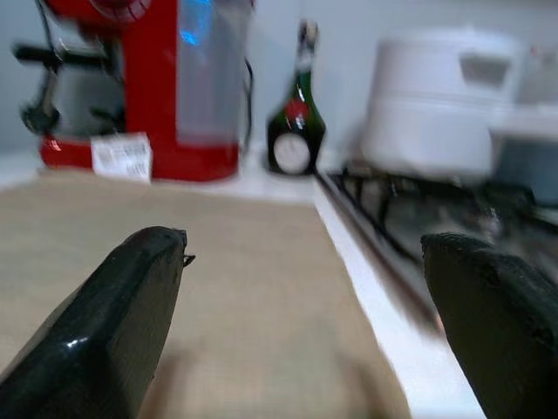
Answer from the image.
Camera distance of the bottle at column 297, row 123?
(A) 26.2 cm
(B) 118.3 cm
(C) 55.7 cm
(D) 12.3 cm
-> C
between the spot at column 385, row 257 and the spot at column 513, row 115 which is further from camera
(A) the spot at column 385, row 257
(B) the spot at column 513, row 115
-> B
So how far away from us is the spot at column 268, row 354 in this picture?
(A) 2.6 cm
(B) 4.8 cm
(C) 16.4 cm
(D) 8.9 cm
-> C
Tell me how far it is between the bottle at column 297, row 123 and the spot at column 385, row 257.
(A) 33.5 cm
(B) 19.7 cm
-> A
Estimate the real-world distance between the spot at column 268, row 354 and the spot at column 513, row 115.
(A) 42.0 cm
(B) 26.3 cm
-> A
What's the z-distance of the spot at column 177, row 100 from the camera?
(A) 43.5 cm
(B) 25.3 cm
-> A
